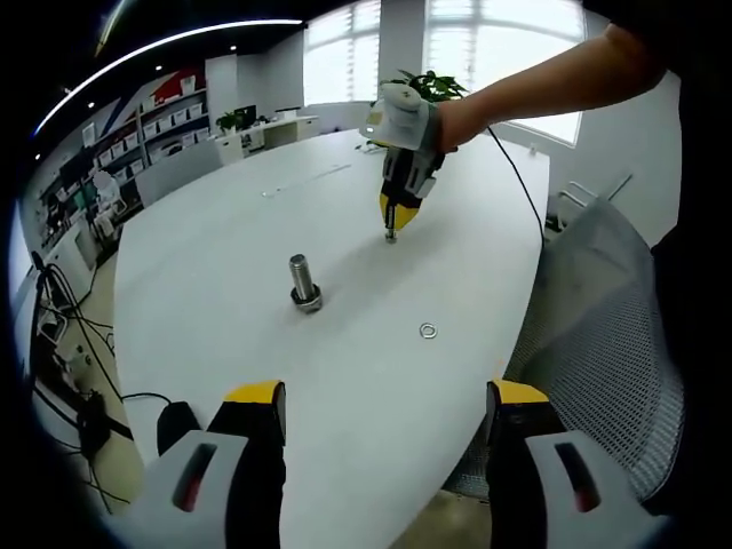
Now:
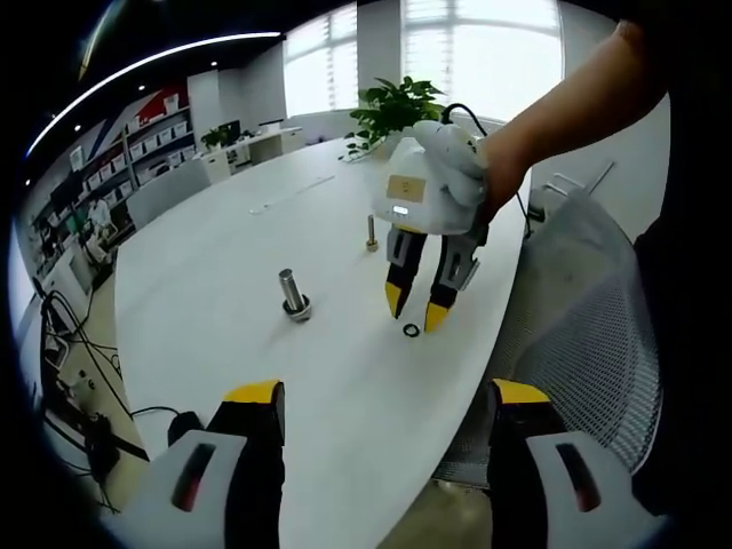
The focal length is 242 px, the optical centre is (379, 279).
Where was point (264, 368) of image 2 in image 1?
[268, 359]
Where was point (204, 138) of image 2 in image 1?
[219, 121]
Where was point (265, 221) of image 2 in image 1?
[278, 205]
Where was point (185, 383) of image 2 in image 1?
[182, 369]
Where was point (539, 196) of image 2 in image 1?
[555, 203]
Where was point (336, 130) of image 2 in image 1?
[354, 121]
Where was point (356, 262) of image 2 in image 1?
[373, 253]
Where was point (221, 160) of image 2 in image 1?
[235, 144]
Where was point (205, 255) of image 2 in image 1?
[212, 236]
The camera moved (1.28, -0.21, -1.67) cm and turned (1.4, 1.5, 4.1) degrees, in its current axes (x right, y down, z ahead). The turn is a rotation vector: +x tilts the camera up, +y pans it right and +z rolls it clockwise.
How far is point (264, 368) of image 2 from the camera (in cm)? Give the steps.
In image 1: (268, 359)
Lens distortion: too large to triangulate
Depth by eye ≈ 23.8 cm
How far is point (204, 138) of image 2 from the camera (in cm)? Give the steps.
In image 1: (219, 121)
Lens distortion: too large to triangulate
Depth by eye ≈ 202.3 cm
